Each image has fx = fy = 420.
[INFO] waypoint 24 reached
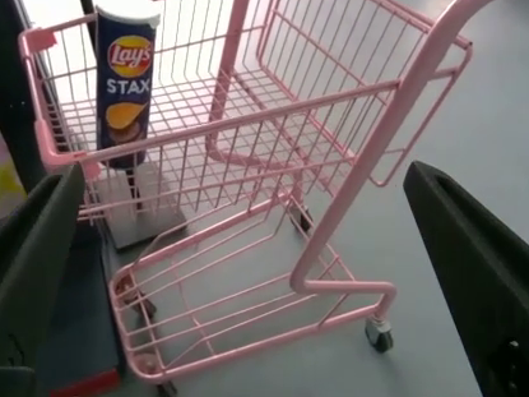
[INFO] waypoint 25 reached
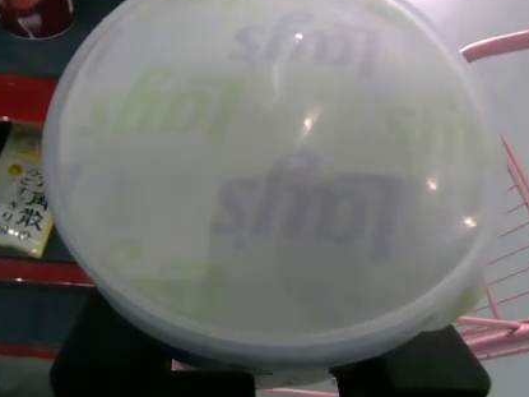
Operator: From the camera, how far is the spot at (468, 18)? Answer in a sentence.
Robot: The camera is 248.0 cm from the spot at (468, 18).
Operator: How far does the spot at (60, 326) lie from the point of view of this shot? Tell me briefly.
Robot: 97.0 cm from the camera.
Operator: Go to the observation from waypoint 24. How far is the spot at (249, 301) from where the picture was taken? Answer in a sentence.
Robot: Its depth is about 114.8 cm.
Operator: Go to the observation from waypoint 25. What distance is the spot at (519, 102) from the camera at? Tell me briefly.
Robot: 217.1 cm or so.
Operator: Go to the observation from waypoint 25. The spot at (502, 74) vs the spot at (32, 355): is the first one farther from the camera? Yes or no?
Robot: Yes.
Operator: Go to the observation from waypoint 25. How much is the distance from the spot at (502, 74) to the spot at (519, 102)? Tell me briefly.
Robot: Looks like 18.0 cm.
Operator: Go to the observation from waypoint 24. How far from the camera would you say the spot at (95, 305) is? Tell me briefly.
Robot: Estimated at 90.5 cm.
